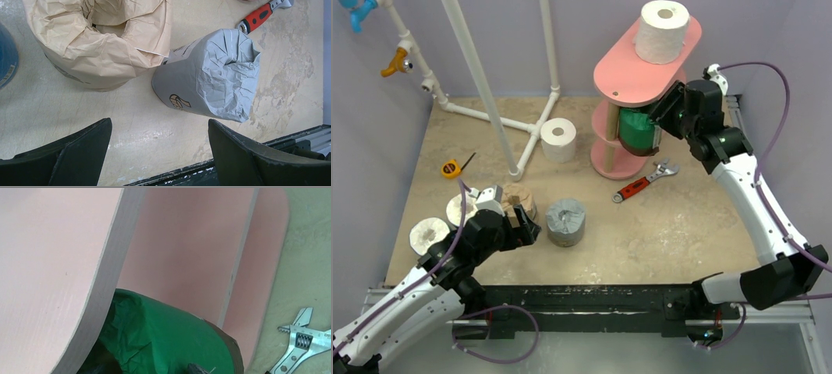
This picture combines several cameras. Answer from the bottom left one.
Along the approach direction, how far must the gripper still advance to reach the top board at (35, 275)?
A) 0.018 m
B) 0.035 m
B
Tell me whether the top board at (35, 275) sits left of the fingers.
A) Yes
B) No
A
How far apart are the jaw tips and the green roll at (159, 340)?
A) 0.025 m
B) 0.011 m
A
